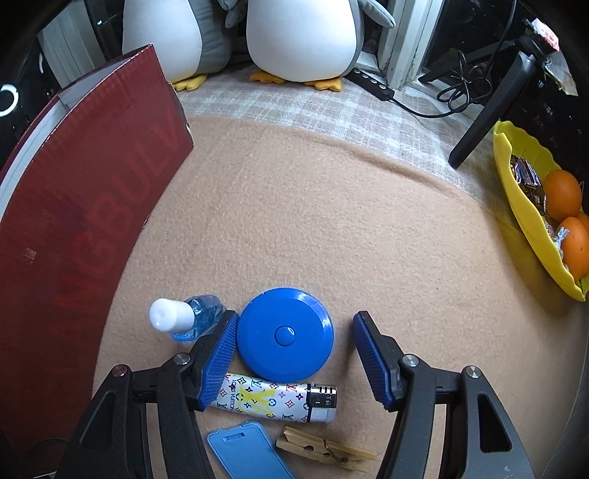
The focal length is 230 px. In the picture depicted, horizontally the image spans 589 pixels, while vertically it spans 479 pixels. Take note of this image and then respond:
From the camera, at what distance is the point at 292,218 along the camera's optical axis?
0.470 ft

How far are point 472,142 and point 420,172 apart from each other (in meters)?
0.070

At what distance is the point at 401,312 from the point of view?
0.125m

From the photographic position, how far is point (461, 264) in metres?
0.135

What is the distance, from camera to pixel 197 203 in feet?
0.481

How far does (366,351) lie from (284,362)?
40 millimetres

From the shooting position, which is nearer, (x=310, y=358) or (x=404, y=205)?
(x=310, y=358)

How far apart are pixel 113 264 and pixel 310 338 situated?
135 millimetres

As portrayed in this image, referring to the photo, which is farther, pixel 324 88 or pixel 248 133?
pixel 324 88

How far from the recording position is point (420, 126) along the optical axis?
0.184 m

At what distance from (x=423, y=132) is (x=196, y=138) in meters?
0.221

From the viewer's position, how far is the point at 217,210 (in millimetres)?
145

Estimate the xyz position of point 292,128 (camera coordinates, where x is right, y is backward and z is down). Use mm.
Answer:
(-3, -170, -107)

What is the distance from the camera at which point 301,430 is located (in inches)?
4.01

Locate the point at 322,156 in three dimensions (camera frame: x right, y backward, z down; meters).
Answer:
(0.020, -0.160, -0.075)

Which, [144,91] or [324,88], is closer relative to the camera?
[144,91]

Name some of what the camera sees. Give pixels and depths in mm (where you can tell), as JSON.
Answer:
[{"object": "patterned lighter", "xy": [276, 401], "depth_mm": 99}, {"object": "wooden clothespin", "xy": [323, 449], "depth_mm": 89}, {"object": "small blue bottle", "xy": [187, 316], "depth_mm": 79}, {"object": "blue flat case", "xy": [243, 453]}, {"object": "yellow tray", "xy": [526, 221]}, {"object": "round blue tape measure", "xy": [285, 333], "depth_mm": 108}]

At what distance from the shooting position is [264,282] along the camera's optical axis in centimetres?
13.0
